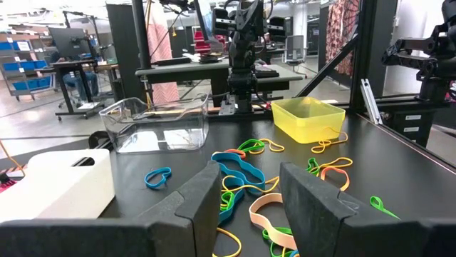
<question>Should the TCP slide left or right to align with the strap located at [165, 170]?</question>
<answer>Left, as far as I can tell.</answer>
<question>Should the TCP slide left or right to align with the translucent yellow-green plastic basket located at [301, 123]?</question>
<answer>Right, as far as I can tell.</answer>
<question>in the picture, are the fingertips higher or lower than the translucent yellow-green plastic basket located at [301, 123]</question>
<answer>In the picture, the fingertips appear lower than the translucent yellow-green plastic basket located at [301, 123].</answer>
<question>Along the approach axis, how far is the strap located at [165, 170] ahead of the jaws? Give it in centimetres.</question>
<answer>32.0 centimetres more.</answer>
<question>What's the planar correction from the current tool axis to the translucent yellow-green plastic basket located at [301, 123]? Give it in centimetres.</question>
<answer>Move 15.1 centimetres right and 10.8 centimetres down.</answer>
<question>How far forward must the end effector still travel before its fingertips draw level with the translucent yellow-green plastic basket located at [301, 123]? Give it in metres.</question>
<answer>About 0.400 metres.</answer>
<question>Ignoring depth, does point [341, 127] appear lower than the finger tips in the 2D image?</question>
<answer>No.</answer>
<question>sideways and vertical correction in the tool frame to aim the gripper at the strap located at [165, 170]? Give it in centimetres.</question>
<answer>You'd move 14.3 centimetres left and 18.4 centimetres down.</answer>
